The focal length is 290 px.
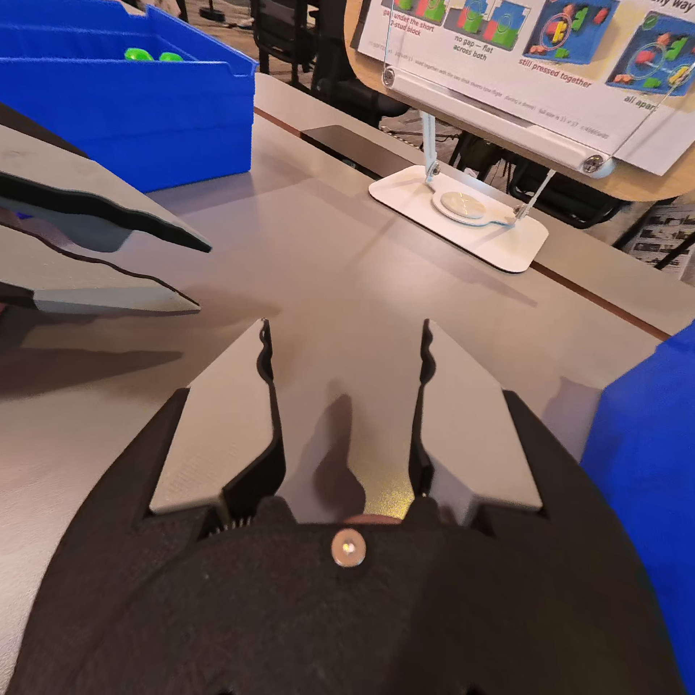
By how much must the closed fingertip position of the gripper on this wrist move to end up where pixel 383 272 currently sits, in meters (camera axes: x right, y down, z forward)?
(0.037, -0.061, 0.141)

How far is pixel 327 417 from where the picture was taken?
190 mm

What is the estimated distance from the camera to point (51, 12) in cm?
30.2

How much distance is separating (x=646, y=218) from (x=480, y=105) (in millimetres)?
2306

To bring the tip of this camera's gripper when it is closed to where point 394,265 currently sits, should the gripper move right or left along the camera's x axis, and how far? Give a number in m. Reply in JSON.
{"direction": "right", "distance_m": 0.049}

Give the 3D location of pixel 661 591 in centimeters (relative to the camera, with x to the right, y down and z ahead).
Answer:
(10.5, 8.2, 9.8)

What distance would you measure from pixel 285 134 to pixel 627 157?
1.416ft

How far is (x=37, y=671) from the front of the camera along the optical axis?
4.0 cm

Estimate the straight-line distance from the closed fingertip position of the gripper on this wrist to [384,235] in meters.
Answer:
0.22

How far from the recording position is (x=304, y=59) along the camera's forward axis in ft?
7.46

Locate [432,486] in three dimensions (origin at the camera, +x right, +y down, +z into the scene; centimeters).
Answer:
(2.0, 3.3, 7.0)

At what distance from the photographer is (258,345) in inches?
4.30

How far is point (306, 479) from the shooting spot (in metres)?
0.17

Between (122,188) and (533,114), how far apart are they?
29.9 cm

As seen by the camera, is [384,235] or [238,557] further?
[384,235]

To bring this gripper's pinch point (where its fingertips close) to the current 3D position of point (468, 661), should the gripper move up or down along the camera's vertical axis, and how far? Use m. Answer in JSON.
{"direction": "down", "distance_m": 0.056}

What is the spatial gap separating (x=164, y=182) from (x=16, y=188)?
20.6 cm

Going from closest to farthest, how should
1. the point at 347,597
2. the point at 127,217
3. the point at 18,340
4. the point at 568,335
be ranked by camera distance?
the point at 347,597
the point at 127,217
the point at 18,340
the point at 568,335

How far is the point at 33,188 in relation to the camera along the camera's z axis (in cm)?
13.0

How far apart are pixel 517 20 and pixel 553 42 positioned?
32 millimetres

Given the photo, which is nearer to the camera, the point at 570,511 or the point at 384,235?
the point at 570,511

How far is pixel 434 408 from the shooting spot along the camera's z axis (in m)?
0.08

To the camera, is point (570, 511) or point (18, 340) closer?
point (570, 511)

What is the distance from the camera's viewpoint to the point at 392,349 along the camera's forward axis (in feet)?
0.77

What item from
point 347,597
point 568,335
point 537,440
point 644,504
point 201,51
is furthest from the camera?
point 201,51

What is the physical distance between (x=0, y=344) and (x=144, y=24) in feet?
1.39

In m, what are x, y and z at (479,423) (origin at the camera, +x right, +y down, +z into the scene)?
(0.035, 0.020, 0.078)
